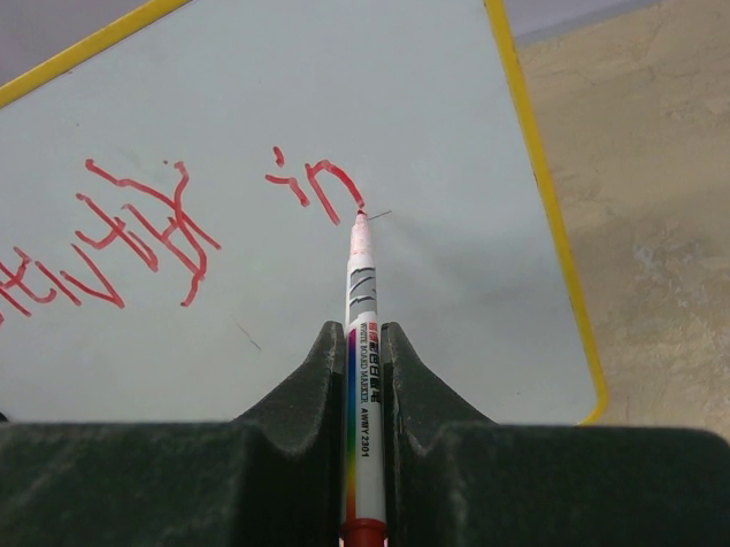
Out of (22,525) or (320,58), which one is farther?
(320,58)

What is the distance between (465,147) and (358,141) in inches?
1.63

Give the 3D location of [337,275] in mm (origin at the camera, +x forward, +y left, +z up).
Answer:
(227, 12, -1)

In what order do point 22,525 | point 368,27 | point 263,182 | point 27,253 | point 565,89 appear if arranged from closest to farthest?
point 22,525 → point 368,27 → point 263,182 → point 27,253 → point 565,89

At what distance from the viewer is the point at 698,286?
0.325 metres

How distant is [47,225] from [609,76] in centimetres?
44.4

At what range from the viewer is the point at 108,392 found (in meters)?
0.269

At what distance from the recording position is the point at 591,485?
0.035m

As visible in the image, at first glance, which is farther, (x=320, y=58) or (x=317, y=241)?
(x=317, y=241)

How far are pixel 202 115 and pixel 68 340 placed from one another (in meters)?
0.143

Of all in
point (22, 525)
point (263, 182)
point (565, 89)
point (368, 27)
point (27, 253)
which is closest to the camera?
point (22, 525)

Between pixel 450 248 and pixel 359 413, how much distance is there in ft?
0.407

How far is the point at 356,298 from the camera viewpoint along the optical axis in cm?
14.7

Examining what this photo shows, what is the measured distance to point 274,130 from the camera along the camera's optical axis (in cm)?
19.4

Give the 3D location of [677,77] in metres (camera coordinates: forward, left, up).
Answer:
(0.411, -0.260, 0.163)

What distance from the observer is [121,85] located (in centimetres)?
18.8

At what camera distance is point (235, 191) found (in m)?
0.209

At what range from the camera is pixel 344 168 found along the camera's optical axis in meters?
0.201

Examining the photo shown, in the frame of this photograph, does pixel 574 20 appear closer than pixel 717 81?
No

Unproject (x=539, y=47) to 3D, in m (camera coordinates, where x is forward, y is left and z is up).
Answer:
(0.486, -0.171, 0.221)

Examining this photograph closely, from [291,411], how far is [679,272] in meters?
0.337

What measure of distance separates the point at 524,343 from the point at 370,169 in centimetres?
11.5

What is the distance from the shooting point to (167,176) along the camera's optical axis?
0.206 meters
